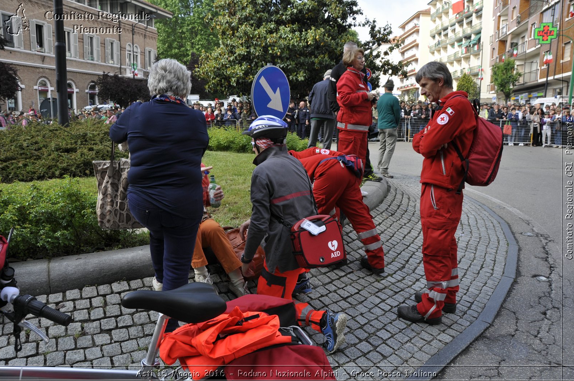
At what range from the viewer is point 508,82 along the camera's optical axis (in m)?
46.1

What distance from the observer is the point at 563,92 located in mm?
37508

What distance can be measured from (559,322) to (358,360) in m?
2.27

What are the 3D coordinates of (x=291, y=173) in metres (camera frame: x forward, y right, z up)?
(3.59, 0.04, 0.14)

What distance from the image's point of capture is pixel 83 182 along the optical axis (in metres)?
7.26

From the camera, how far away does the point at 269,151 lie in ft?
12.3

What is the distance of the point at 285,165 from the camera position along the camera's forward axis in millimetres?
3594

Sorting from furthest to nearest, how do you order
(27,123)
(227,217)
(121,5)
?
1. (121,5)
2. (27,123)
3. (227,217)

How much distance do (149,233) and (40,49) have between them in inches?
1601

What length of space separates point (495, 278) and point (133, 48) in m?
46.4

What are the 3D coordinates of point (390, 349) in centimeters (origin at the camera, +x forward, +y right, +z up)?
(371, 89, -136)

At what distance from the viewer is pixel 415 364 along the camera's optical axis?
351 cm

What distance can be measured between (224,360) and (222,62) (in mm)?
17108

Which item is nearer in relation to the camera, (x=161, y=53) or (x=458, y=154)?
(x=458, y=154)

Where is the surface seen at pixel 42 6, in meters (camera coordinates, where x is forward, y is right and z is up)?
(34.32, -19.40, 14.62)

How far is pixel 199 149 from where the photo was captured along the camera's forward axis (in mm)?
3215

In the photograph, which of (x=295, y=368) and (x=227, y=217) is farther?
(x=227, y=217)

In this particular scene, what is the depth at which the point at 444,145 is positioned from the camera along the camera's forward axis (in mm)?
3909

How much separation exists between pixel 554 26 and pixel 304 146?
26.8 meters

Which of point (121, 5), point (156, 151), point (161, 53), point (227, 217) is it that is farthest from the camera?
point (161, 53)

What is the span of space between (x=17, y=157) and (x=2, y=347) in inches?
237

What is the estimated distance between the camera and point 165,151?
3.02 metres

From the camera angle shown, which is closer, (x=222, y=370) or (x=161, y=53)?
(x=222, y=370)
